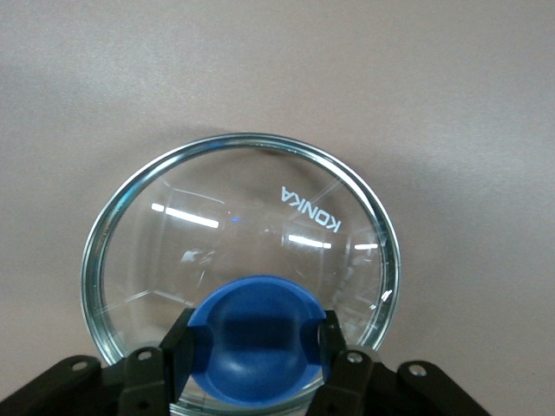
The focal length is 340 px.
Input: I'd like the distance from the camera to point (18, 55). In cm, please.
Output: 18.8 centimeters
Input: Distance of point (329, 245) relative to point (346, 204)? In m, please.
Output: 0.028 meters
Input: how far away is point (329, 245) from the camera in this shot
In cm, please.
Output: 20.9 centimeters
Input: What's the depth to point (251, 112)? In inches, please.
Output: 8.0 inches
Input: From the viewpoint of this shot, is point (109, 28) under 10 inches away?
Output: yes
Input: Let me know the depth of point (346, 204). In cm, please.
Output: 20.3 centimeters
